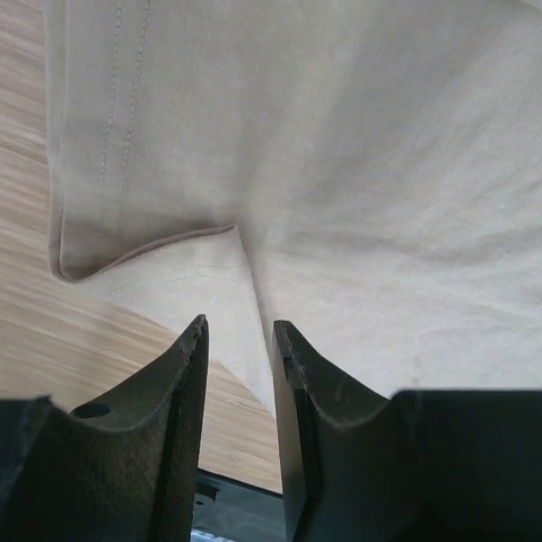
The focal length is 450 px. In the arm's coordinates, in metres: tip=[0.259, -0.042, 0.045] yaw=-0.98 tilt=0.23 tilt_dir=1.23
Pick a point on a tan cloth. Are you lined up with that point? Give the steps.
Tan cloth: pixel (378, 174)
Where the gripper would land: (256, 260)
Offset right in the image ~ 0.040 m
Offset up in the image ~ 0.042 m
Image right, in the arm's axes = (cos(yaw), sin(yaw)) = (cos(-0.98), sin(-0.98)) = (0.557, -0.830)
Image up, in the arm's axes = (-sin(yaw), cos(yaw)) = (0.830, 0.557)
Move = offset right * image right + offset up * image up = 0.040 * (0.557, -0.830) + 0.042 * (0.830, 0.557) = (0.057, -0.010) m
Target = tip + move = (0.259, -0.042) + (0.057, -0.010) = (0.316, -0.052) m
Distance to move = sqrt(0.057**2 + (-0.010)**2) = 0.058 m
Lined up (within 0.02 m)? 0.058 >= 0.02, so no
